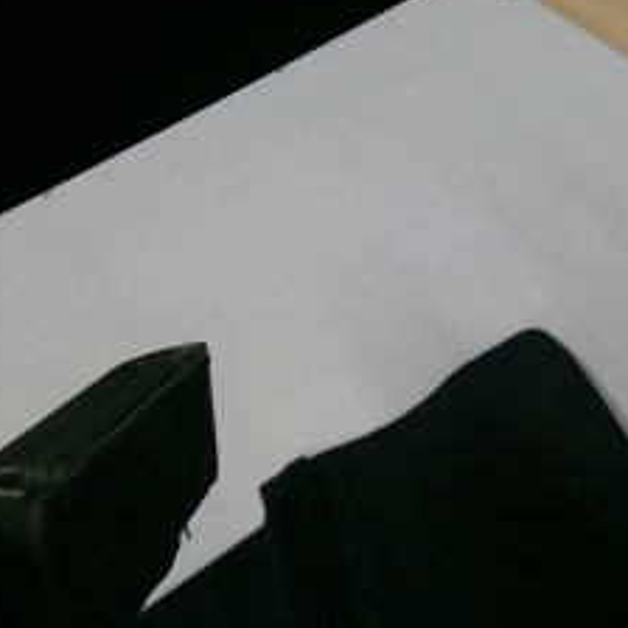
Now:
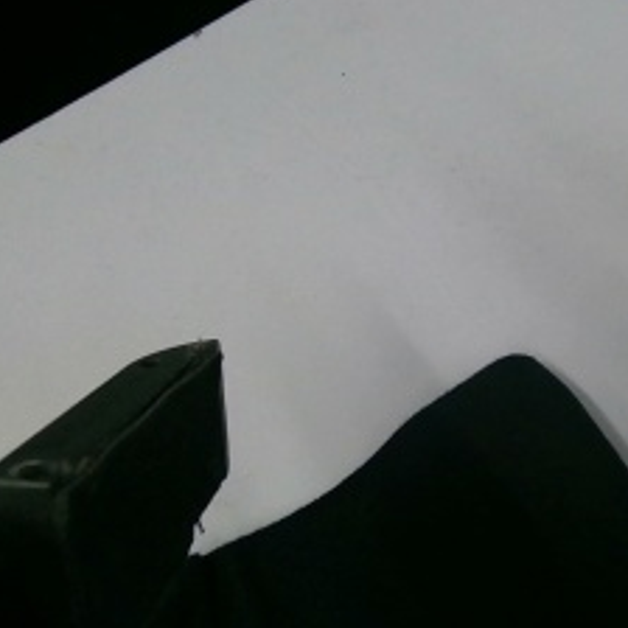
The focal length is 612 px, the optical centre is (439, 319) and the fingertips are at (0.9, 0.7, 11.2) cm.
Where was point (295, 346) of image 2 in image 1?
[360, 317]
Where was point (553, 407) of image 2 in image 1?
[566, 377]
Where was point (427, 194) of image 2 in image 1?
[467, 210]
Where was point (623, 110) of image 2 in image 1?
[619, 155]
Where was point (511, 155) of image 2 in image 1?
[532, 184]
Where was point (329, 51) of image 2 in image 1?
[390, 93]
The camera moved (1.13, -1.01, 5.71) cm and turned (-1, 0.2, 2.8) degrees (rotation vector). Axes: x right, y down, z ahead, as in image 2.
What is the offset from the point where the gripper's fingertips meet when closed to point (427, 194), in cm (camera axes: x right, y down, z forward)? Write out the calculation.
Same point in image 1: (467, 210)
Lens distortion: small
Without the rotation = (467, 210) rotated by (1, -0.2, -2.8) degrees = (459, 198)
Disparity in x = 459 - 427 = 32 px
Pixels from centre = 459 - 439 = 20 px
Depth = (focal length * move right - pixels from centre * move ahead) / disparity = (612 * 1.13 - 20 * 5.71) / 32 = (691.56 - 114.2) / 32 = 577.36 / 32 = 18.0 cm
Right of the camera = (x - centre x) * depth / focal length = (427 - 439) * 18.0 / 612 = -0.4 cm
Down from the camera = (y - centre y) * depth / focal length = (194 - 319) * 18.0 / 612 = -3.7 cm
From the fingertips = (right, down, depth) - fingertips = (-0.4, -3.7, 18.0) - (0.9, 0.7, 11.2) = (-1.3, -4.4, 6.8) cm
Between the fingers? no
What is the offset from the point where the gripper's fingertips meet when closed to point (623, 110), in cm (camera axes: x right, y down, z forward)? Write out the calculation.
Same point in image 1: (619, 155)
Lens distortion: small
Without the rotation = (619, 155) rotated by (1, -0.2, -2.8) degrees = (609, 135)
Disparity in y = 135 - 110 = 25 px
Pixels from centre = 135 - 319 = -184 px
Depth = (focal length * move down - pixels from centre * move ahead) / disparity = (612 * (-1.01) - (-184) * 5.71) / 25 = (-618.12 - (-1050.64)) / 25 = 432.52 / 25 = 17.3 cm
Right of the camera = (x - centre x) * depth / focal length = (623 - 439) * 17.3 / 612 = 5.2 cm
Down from the camera = (y - centre y) * depth / focal length = (110 - 319) * 17.3 / 612 = -5.9 cm
From the fingertips = (right, down, depth) - fingertips = (5.2, -5.9, 17.3) - (0.9, 0.7, 11.2) = (4.3, -6.6, 6.1) cm
Between the fingers? no
